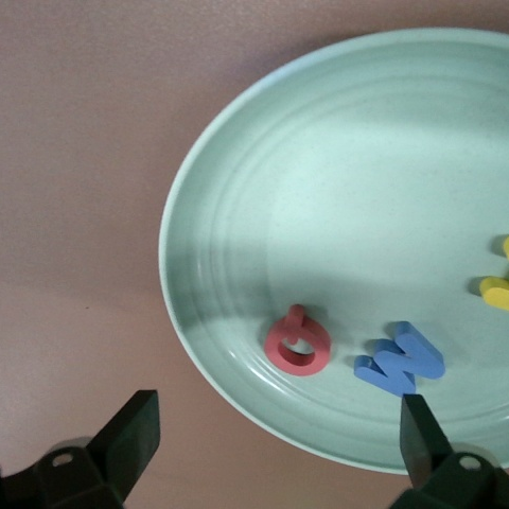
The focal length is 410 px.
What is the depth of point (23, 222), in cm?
20.5
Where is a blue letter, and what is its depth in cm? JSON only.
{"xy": [401, 360], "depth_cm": 19.2}
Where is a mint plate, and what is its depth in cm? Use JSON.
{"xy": [388, 159], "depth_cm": 15.5}
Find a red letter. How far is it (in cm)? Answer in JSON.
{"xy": [300, 341], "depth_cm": 20.6}
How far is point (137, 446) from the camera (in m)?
0.131
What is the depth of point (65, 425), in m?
0.293
